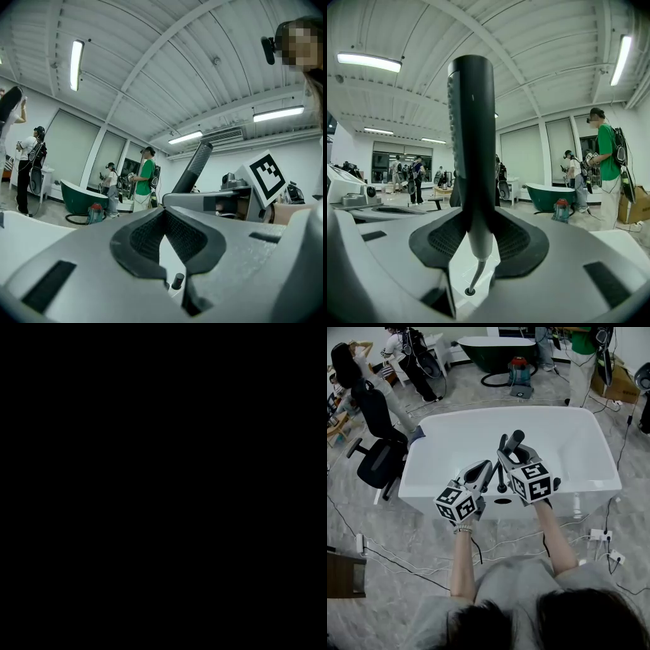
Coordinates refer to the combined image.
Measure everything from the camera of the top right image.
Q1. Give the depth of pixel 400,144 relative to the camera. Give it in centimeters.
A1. It's 396.2 cm away.

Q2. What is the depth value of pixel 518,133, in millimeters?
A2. 3454 mm from the camera.

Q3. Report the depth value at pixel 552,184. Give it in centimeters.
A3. About 265.7 cm.

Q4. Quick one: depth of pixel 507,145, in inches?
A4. Maybe 146.1 in.

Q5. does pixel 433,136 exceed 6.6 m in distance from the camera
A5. No

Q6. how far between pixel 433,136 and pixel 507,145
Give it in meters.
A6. Estimated: 3.468 m.

